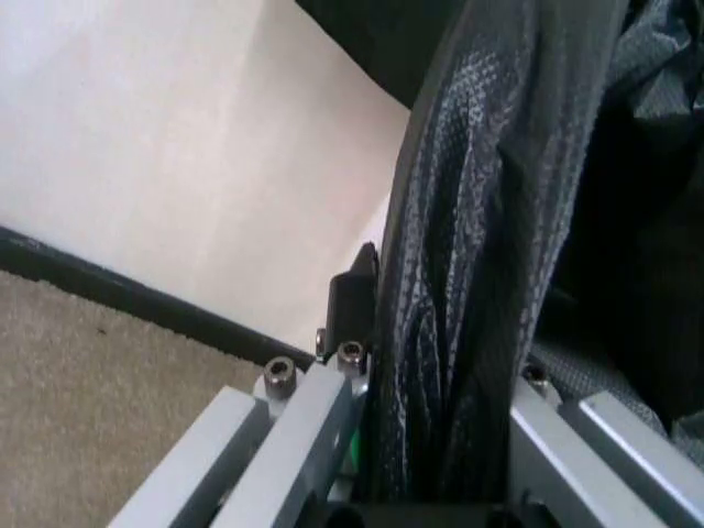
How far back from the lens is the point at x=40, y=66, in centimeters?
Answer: About 30.7 centimeters
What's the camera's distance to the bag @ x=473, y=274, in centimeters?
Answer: About 8.3 centimeters
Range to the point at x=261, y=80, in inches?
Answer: About 13.1 inches
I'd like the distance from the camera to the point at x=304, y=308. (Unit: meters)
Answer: About 0.523 meters
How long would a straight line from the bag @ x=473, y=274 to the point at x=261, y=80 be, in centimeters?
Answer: About 30.5 centimeters
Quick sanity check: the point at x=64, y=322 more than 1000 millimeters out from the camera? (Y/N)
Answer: N
